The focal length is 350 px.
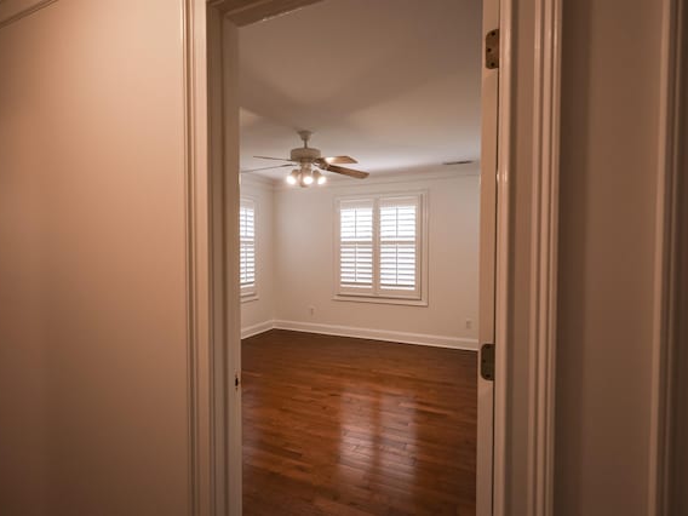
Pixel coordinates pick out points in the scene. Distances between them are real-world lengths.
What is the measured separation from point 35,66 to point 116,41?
0.46 m

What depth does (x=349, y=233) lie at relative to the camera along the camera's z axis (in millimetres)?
5390

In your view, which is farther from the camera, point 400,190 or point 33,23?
point 400,190

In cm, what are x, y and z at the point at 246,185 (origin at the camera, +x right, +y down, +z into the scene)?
(-149, -109, 519)

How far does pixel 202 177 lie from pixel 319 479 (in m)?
1.91

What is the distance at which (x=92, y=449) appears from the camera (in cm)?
125

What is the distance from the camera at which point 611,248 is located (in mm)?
677

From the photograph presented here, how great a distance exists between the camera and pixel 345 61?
199 centimetres

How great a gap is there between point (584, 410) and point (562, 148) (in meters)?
0.52

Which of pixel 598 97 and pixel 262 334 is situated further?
pixel 262 334

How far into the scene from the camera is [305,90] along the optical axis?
235cm

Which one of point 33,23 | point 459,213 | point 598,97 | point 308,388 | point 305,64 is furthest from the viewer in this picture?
point 459,213

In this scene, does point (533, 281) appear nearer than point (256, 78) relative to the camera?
Yes

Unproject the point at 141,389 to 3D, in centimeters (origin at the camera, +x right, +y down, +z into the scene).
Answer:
(-68, 44, 113)

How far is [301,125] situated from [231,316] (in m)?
2.35

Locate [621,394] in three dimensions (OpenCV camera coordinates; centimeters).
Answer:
(53, 26, 68)

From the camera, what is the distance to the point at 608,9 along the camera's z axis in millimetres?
671

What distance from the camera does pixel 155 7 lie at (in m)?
1.07

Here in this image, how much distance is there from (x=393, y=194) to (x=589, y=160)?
14.7 ft

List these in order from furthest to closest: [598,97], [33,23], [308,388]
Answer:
[308,388], [33,23], [598,97]

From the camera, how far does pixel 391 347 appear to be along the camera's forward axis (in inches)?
193

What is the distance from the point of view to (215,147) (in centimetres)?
102

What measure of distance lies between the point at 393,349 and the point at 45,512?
3.92 metres
